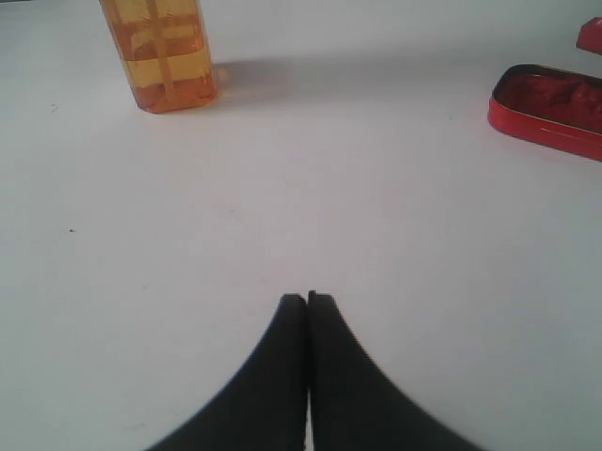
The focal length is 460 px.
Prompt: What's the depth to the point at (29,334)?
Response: 27.7 cm

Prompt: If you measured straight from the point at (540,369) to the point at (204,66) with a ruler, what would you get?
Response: 37.5 cm

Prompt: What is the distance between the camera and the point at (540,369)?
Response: 24.7 cm

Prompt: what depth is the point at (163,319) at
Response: 27.9 cm

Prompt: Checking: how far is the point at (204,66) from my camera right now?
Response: 45.4 cm

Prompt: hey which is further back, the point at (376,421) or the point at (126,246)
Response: the point at (126,246)

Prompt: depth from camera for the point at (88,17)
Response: 64.2 cm

